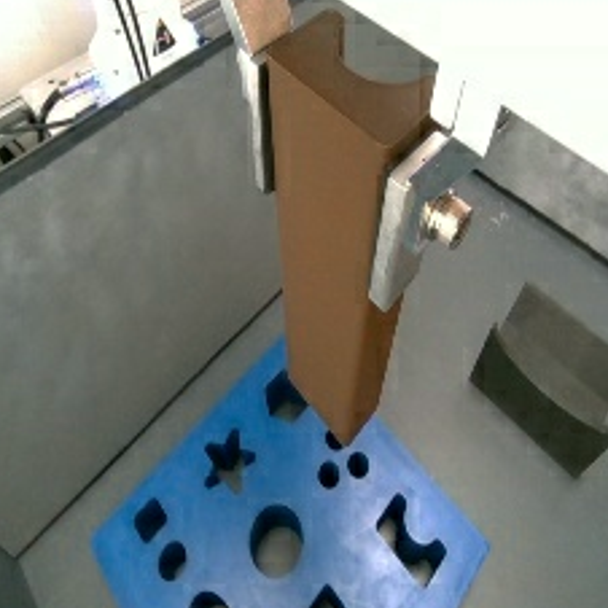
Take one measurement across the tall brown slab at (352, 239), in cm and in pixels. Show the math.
True size: about 14.3 cm
Endpoints: (352, 71), (352, 437)
Size in the image = 437 - 71 = 366 px
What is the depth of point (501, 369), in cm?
41.2
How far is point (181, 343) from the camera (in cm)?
44.7
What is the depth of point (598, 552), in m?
0.373
